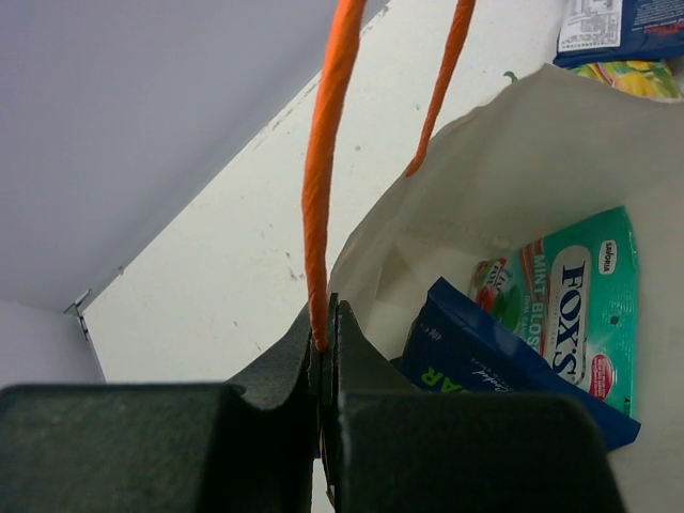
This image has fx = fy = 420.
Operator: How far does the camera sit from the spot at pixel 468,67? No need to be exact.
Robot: Looks like 512 mm.
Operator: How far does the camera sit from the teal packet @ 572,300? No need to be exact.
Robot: Looks like 282 mm.
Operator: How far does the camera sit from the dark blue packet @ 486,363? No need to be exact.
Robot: Looks like 245 mm.
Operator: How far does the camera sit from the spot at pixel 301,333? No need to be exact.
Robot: Looks like 114 mm.
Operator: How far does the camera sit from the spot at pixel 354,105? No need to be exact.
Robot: Looks like 568 mm.
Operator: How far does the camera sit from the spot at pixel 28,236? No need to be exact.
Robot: Looks like 568 mm.
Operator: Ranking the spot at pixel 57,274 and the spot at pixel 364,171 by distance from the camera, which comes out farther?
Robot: The farther one is the spot at pixel 57,274.
